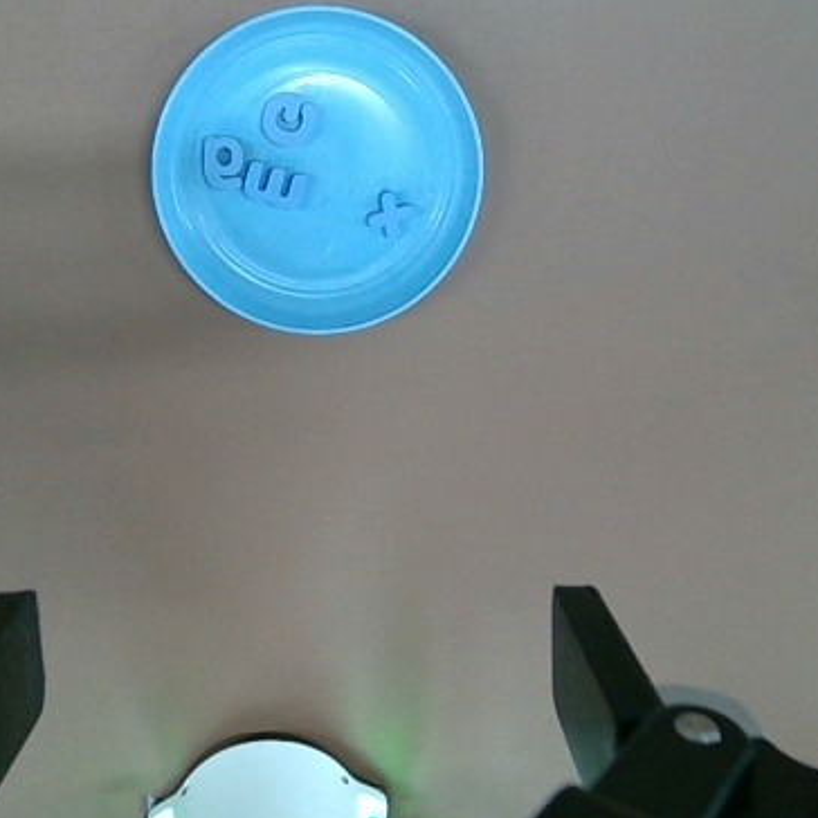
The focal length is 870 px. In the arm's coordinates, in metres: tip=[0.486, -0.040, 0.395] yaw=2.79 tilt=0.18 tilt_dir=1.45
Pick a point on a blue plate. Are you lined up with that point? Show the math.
Blue plate: pixel (306, 279)
Where the gripper would land: (302, 202)
Gap right in the picture ≈ 0.001 m
Gap up in the picture ≈ -0.050 m
Picture right, in the arm's axes = (cos(yaw), sin(yaw)) = (cos(2.79), sin(2.79)) = (-0.939, 0.344)
Picture up, in the arm's axes = (-sin(yaw), cos(yaw)) = (-0.344, -0.939)
Move = gap right * picture right + gap up * picture up = 0.001 * (-0.939, 0.344) + (-0.050) * (-0.344, -0.939) = (0.016, 0.047) m
New position = tip + move = (0.486, -0.040) + (0.016, 0.047) = (0.502, 0.007) m
Distance to move = sqrt(0.016^2 + 0.047^2) = 0.050 m
Lined up (within 0.02 m)? 0.050 >= 0.02, so no
